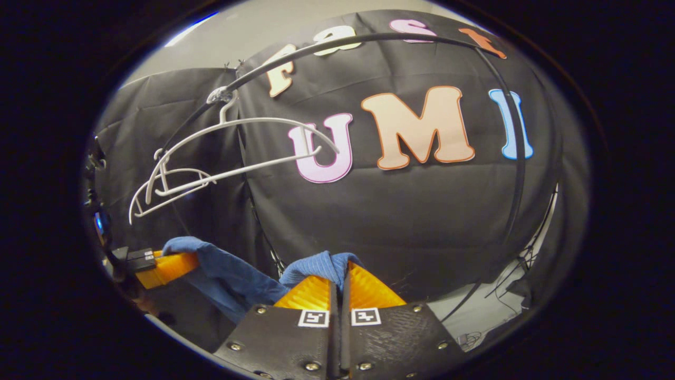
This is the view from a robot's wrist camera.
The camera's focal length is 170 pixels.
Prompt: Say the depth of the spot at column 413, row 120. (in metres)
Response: 0.463 metres

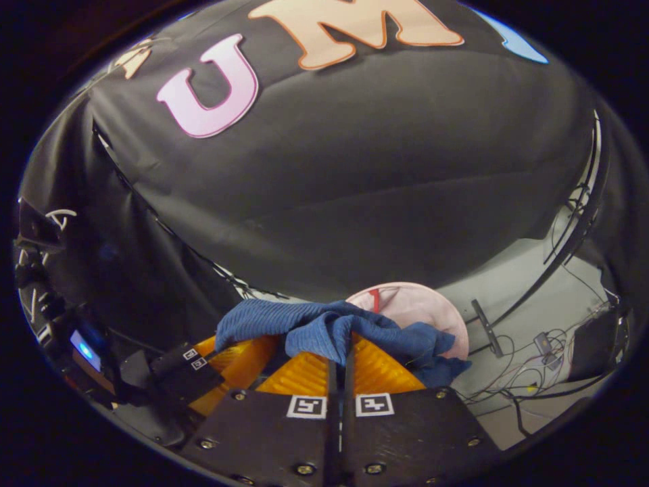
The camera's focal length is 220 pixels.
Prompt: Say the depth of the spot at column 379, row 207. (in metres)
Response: 0.498 metres

